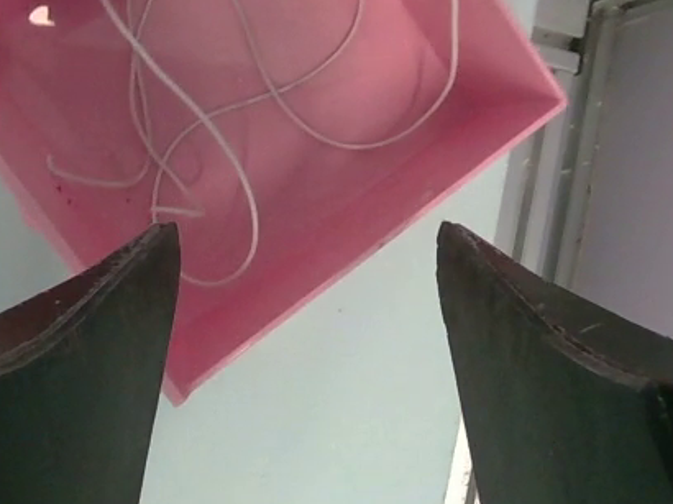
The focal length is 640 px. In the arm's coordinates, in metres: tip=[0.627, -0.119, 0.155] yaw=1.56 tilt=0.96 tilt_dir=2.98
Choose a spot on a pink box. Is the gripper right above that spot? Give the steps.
Pink box: at (5, 27)
Where the gripper would land: (246, 217)
Gap right in the image ≈ -0.096 m
Gap up in the image ≈ 0.075 m
Image right, in the arm's axes = (cos(yaw), sin(yaw)) = (cos(1.56), sin(1.56)) = (0.011, 1.000)
Image up, in the arm's axes = (-sin(yaw), cos(yaw)) = (-1.000, 0.011)
Move = gap right × image right + gap up × image up = -0.096 × (0.011, 1.000) + 0.075 × (-1.000, 0.011) = (-0.076, -0.095) m
New position = tip + move = (0.627, -0.119) + (-0.076, -0.095) = (0.551, -0.214) m
Distance to move = √((-0.076)² + (-0.095)²) = 0.122 m
Lined up (within 0.02 m)? 0.122 ≥ 0.02, so no
